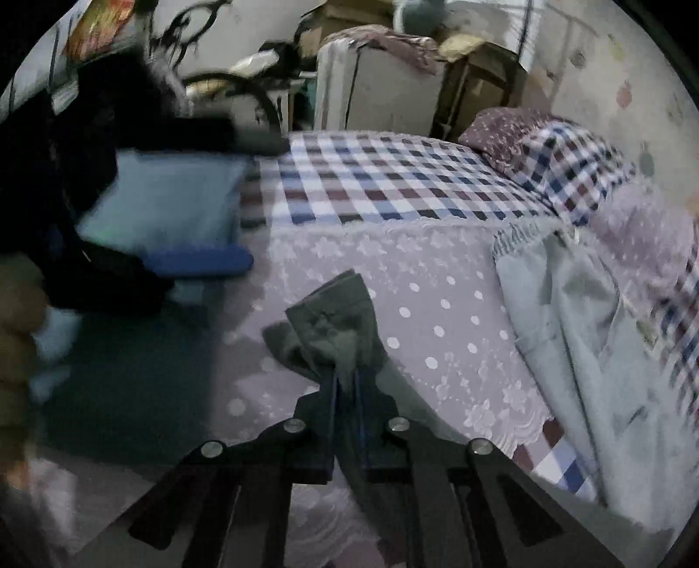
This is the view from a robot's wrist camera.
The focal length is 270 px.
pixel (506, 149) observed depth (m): 0.447
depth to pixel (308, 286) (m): 0.195
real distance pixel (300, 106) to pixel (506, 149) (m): 1.008
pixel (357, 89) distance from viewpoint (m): 0.659
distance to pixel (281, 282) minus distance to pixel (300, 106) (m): -0.834
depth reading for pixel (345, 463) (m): 0.113
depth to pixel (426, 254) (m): 0.250
